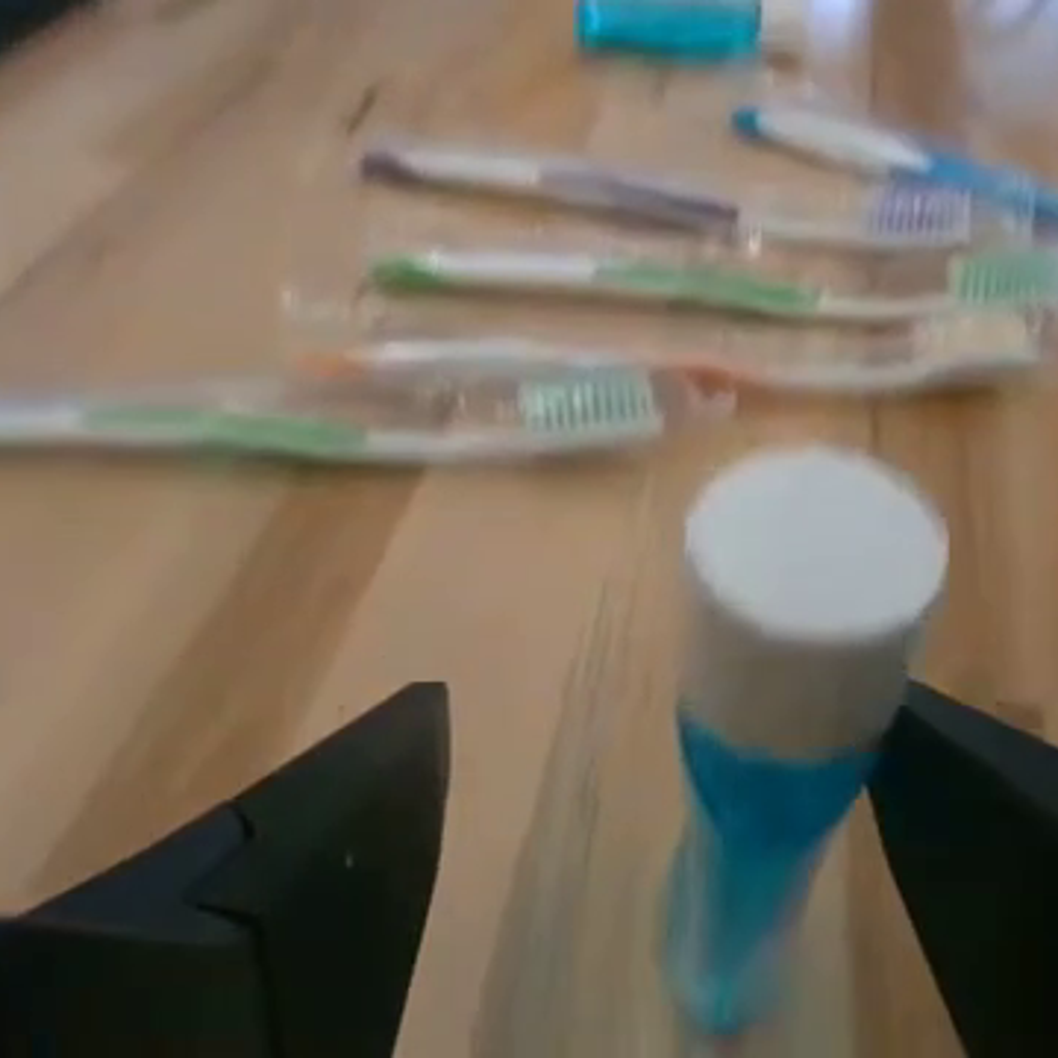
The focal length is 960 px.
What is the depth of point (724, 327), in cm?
25.3
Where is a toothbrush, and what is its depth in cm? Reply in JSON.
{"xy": [1000, 277], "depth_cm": 26.1}
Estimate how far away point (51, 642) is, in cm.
17.7
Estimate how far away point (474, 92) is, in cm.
34.4
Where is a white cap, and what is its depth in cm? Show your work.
Pixel: (812, 527)
Edge pixels: (812, 757), (818, 448)
Apparent span = √((818 − 812)² + (757 − 448)²) = 309 px
Real span ≈ 2.8 cm
Distance = focal length × real span / apparent span = 960 × 2.8 / 309 = 8.7 cm
